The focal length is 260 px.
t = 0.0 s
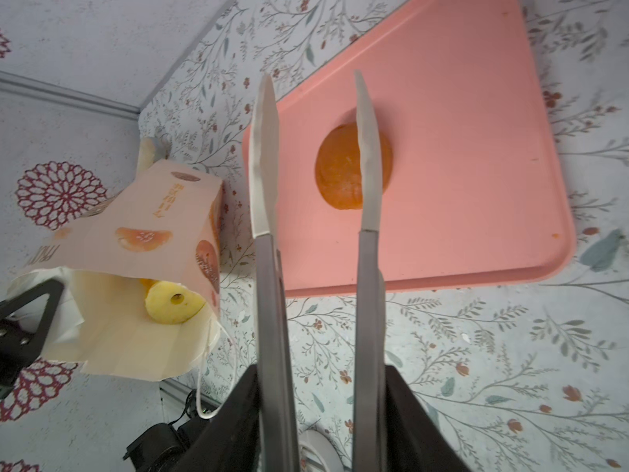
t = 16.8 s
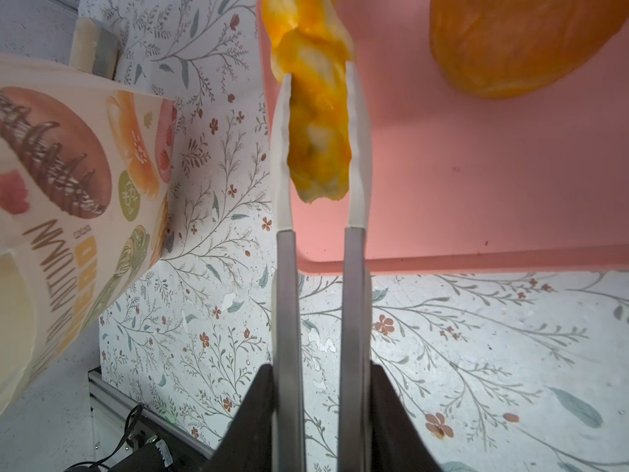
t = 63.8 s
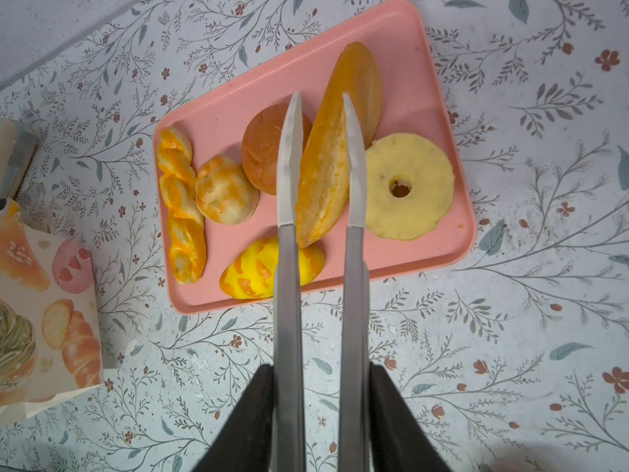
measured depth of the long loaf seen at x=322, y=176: 23.8 centimeters
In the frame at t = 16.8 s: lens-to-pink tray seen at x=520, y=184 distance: 15.5 centimeters
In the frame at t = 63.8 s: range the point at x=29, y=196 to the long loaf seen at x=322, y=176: 63.1 centimeters
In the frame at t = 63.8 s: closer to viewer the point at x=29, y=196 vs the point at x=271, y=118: the point at x=271, y=118
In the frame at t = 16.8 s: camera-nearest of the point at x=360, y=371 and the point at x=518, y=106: the point at x=360, y=371
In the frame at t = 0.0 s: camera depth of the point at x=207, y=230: 38.9 centimeters
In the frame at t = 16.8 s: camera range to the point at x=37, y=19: 53.0 centimeters
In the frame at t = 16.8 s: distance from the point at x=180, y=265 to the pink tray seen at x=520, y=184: 38.2 centimeters
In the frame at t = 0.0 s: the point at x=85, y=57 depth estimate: 59.9 centimeters
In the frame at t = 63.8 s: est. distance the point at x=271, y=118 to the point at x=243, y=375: 28.7 centimeters
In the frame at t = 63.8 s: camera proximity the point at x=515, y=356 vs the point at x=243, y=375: the point at x=515, y=356
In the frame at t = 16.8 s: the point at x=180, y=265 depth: 37.0 centimeters
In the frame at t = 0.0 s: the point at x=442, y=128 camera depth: 25.5 centimeters
